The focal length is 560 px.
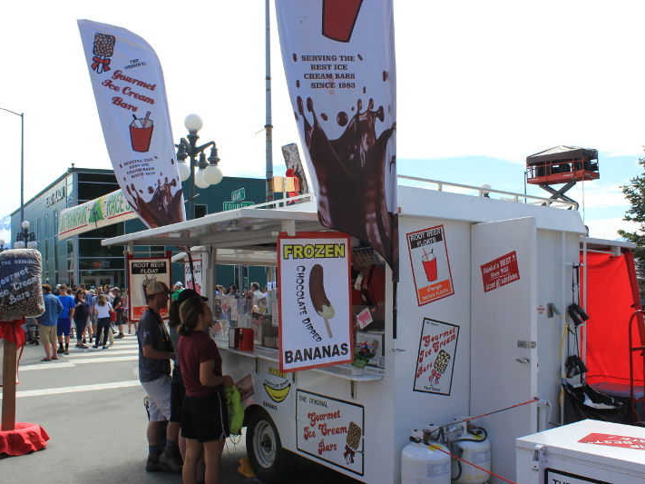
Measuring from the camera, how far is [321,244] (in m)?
4.12

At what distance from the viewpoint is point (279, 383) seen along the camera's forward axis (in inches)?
204

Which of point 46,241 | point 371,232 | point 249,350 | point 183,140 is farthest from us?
point 46,241

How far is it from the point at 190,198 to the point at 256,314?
6.58 metres

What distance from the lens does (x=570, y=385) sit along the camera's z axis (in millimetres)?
4961

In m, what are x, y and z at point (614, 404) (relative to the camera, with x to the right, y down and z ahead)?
(2.60, 1.44, 4.88)

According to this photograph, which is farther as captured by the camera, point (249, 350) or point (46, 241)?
point (46, 241)

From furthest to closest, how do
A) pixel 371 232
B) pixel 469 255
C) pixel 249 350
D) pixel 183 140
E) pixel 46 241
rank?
pixel 46 241 → pixel 183 140 → pixel 249 350 → pixel 469 255 → pixel 371 232

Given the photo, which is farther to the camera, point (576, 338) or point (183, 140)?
point (183, 140)

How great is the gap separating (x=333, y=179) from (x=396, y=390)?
160cm

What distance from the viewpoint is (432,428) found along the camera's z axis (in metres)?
4.22

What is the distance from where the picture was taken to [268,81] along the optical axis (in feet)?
36.5

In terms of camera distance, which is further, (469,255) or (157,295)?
(157,295)

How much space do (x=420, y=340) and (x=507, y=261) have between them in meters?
0.94

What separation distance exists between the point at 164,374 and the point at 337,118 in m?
3.25

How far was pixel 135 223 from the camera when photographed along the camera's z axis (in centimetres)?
3355

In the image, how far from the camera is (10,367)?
6.47m

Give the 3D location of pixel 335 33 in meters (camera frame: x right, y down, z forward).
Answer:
(0.09, -1.52, 4.05)

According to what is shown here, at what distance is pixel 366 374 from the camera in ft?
13.8

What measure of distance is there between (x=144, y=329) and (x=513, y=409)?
11.3 feet

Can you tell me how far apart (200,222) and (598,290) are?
4.35m

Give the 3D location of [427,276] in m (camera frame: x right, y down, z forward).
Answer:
(0.83, 0.27, 4.34)

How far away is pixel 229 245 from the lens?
6239mm
